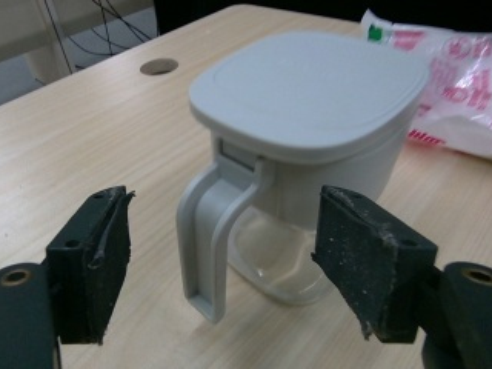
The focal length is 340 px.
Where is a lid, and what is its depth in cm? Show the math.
Pixel: (309, 83)
Edges: (191, 97), (417, 97)
Apparent size = 417 - 191 = 226 px
True size ~ 8.0 cm
Depth = focal length * true size / apparent size = 340 * 8.0 / 226 = 12.0 cm
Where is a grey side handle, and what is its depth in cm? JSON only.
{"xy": [212, 229], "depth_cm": 12.2}
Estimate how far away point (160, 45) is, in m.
0.47
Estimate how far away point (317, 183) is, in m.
0.10
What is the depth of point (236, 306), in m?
0.18
